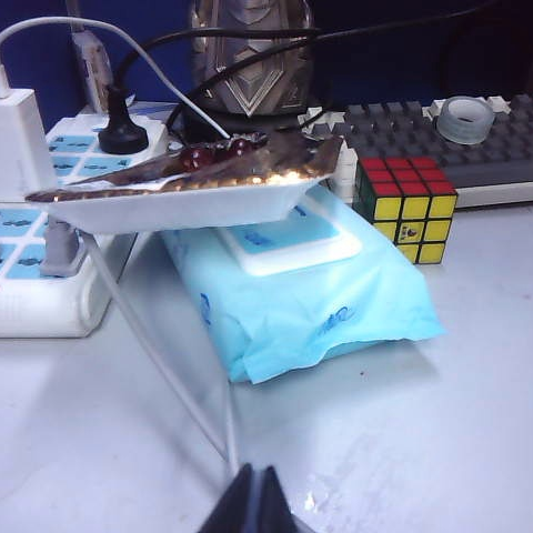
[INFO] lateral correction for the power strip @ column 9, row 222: Left.
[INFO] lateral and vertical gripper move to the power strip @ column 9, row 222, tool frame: Left 0.18 m, down 0.05 m.
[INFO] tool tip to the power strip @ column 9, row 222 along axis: 0.23 m.
